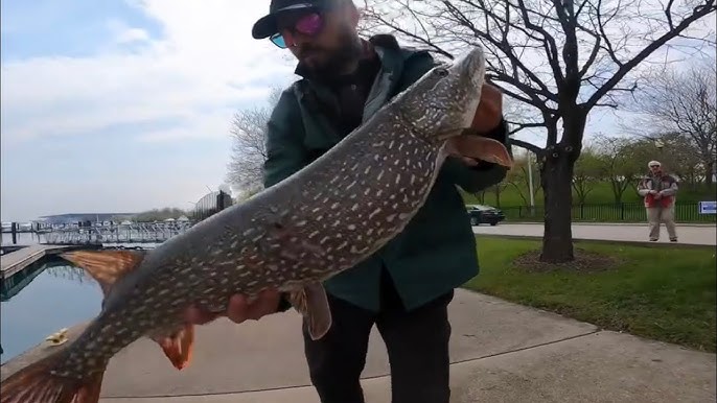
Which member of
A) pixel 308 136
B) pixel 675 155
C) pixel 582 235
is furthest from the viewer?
pixel 582 235

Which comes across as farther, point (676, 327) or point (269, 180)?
point (676, 327)

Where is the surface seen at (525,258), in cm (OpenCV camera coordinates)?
(249, 85, 827)

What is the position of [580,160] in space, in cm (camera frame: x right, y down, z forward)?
(292, -54, 728)

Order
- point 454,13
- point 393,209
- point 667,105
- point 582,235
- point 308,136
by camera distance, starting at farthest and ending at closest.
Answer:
1. point 454,13
2. point 582,235
3. point 667,105
4. point 308,136
5. point 393,209

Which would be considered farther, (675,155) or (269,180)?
(675,155)

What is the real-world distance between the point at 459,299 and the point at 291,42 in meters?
5.77

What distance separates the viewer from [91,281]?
5.40 feet

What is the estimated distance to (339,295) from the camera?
6.35ft

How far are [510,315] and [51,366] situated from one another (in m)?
5.24

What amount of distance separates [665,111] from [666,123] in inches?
13.8

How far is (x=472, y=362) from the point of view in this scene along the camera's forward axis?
4523 millimetres

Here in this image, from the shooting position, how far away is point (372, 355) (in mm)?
4523

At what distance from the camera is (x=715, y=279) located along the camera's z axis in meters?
2.96

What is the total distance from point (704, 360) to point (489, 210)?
2.82 metres

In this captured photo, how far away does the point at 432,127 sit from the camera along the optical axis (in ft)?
5.70

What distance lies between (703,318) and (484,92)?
274cm

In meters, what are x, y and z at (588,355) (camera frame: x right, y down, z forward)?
(1.80, 1.20, 4.32)

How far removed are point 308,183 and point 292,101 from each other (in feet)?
1.79

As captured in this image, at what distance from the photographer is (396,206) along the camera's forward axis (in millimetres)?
1669

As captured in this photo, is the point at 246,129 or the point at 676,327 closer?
the point at 676,327

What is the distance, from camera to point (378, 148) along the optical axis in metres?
1.71

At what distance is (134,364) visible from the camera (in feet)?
15.8
